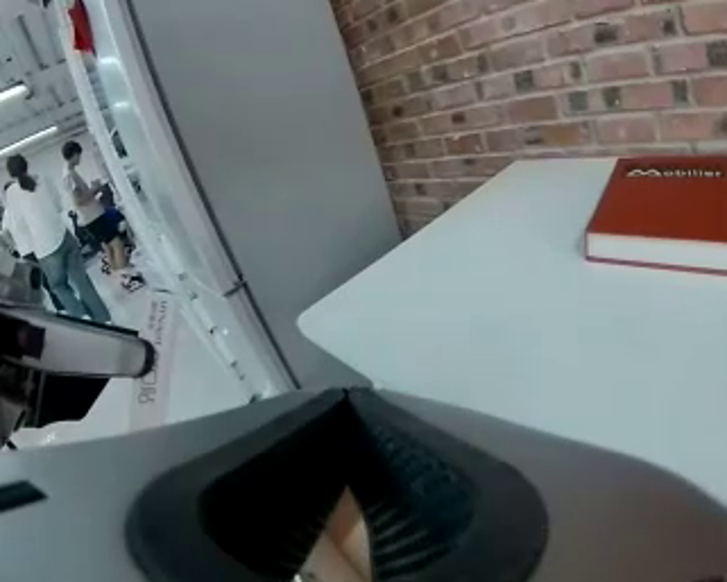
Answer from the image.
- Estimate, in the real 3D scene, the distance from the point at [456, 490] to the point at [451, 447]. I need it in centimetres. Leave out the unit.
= 1.2
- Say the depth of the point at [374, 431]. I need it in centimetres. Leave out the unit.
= 9.8
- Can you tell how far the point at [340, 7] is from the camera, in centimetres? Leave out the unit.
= 76.7
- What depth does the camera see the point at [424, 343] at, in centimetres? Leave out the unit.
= 33.0
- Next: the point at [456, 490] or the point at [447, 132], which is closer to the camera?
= point at [456, 490]
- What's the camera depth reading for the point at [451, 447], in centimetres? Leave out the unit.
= 8.1
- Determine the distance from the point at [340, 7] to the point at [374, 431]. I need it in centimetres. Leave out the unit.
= 107.1
